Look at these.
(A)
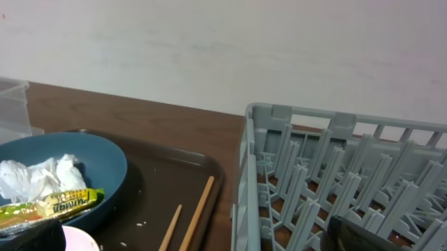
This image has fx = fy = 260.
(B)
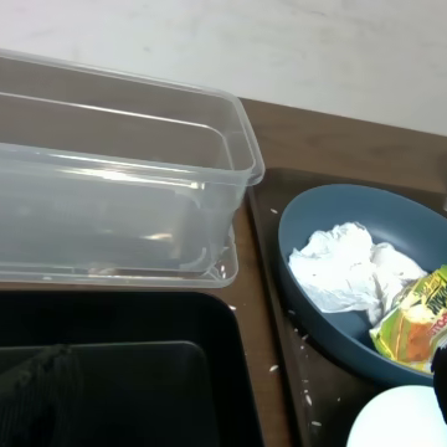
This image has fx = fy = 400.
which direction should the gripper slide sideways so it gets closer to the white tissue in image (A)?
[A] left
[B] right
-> A
